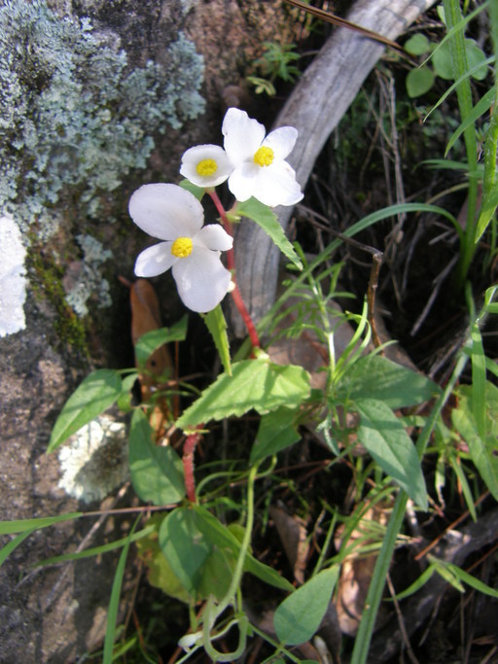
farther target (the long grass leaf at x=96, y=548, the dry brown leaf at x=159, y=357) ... The dry brown leaf.
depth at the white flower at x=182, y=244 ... 19.2 cm.
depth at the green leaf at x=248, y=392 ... 21.9 cm.
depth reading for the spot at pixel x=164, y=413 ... 26.1 cm.
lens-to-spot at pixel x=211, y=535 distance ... 22.6 cm.
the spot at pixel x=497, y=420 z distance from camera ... 22.0 cm.
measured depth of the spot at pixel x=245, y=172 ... 19.1 cm.
